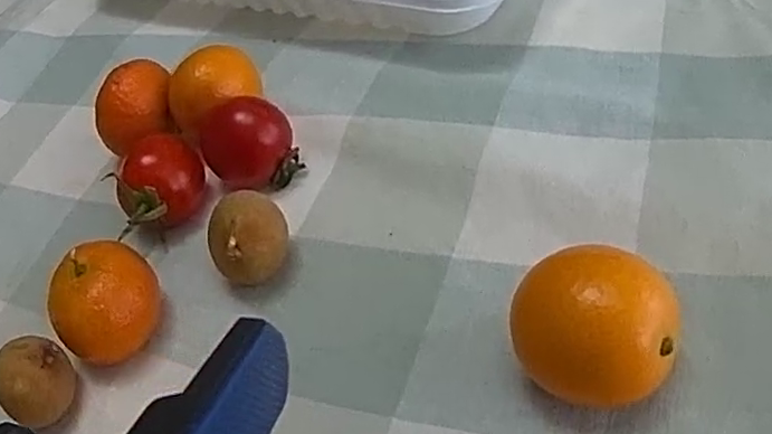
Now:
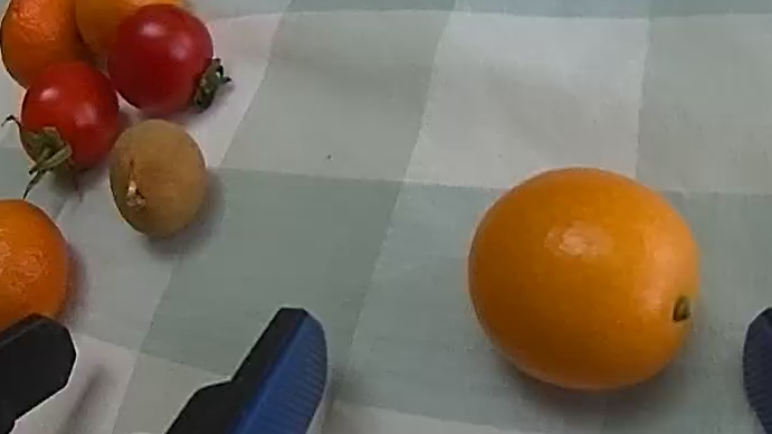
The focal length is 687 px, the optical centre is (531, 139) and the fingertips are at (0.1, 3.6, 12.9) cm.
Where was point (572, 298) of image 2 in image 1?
[588, 330]
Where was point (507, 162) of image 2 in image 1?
[535, 245]
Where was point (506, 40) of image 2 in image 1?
[536, 152]
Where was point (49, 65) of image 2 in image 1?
[145, 135]
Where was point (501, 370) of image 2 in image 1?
[526, 398]
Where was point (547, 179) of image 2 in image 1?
[571, 250]
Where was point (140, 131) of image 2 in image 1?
[237, 198]
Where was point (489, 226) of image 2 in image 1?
[528, 282]
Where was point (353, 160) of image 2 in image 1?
[410, 237]
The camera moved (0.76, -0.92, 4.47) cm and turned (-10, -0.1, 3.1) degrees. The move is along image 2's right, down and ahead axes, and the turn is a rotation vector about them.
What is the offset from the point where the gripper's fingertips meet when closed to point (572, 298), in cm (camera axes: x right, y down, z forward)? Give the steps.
Same point in image 1: (588, 330)
Lens distortion: small
With the camera's turn undone = (588, 330) rotated by (10, 0.1, -3.1) degrees = (594, 202)
Parallax in y = 202 − 298 = -96 px
Pixels from centre = 202 − 139 = 63 px
Depth = (focal length × move down − pixels from centre × move ahead) / parallax = (687 × (-0.92) − 63 × 4.47) / (-96) = (-632.04 − 281.61) / (-96) = -913.65 / (-96) = 9.5 cm
Right of the camera = (x − centre x) × depth / focal length = (572 − 531) × 9.5 / 687 = 0.6 cm
Down from the camera = (y − centre y) × depth / focal length = (298 − 139) × 9.5 / 687 = 2.2 cm
From the fingertips = (right, down, depth) − fingertips = (0.6, 2.2, 9.5) − (0.1, 3.6, 12.9) = (0.5, -1.4, -3.4) cm
Between the fingers? no
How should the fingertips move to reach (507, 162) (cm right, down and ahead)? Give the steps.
Same point in image 1: (535, 245)
Lens distortion: small
With the camera's turn undone = (535, 245) rotated by (10, 0.1, -3.1) degrees = (539, 124)
Parallax in y = 124 − 162 = -38 px
Pixels from centre = 124 − 139 = -15 px
Depth = (focal length × move down − pixels from centre × move ahead) / parallax = (687 × (-0.92) − (-15) × 4.47) / (-38) = (-632.04 − (-67.05)) / (-38) = -564.99 / (-38) = 14.9 cm
Right of the camera = (x − centre x) × depth / focal length = (507 − 531) × 14.9 / 687 = -0.5 cm
Down from the camera = (y − centre y) × depth / focal length = (162 − 139) × 14.9 / 687 = 0.5 cm
From the fingertips = (right, down, depth) − fingertips = (-0.5, 0.5, 14.9) − (0.1, 3.6, 12.9) = (-0.6, -3.1, 2.0) cm
Between the fingers? no
